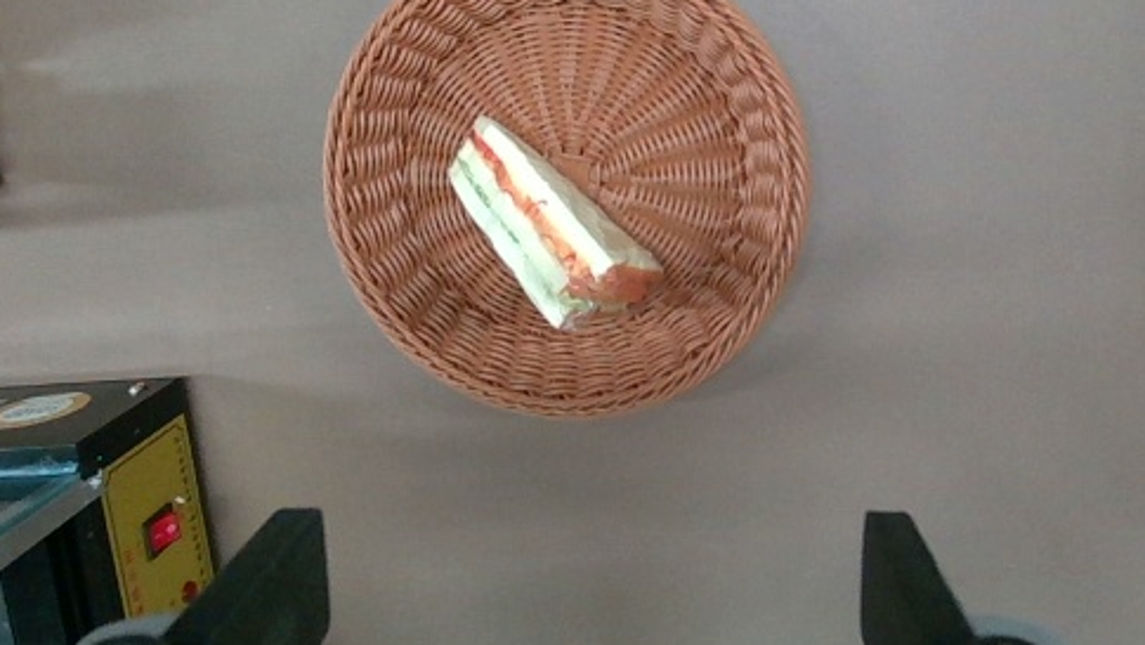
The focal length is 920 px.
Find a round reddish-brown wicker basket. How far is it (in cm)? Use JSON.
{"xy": [711, 31], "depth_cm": 54.7}
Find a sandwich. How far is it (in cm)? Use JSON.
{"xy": [551, 225], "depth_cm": 51.0}
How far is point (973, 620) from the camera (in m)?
0.659
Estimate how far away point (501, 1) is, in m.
0.561
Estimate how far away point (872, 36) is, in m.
0.585
